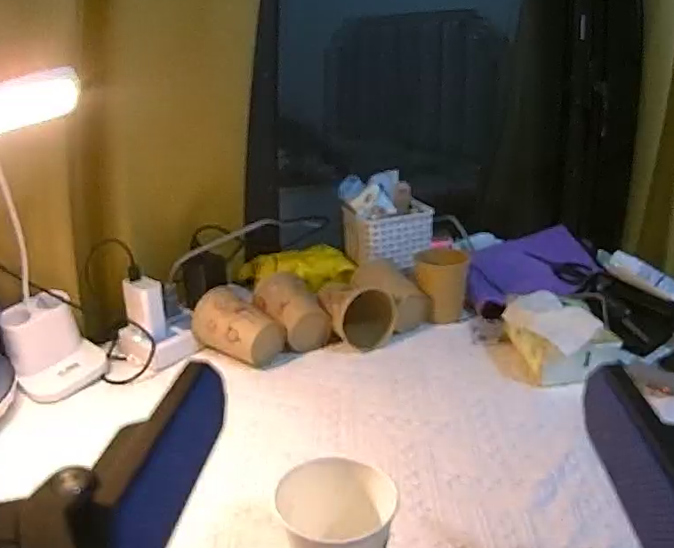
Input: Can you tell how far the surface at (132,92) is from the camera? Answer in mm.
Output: 549 millimetres
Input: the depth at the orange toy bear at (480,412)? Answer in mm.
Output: No orange toy bear in view
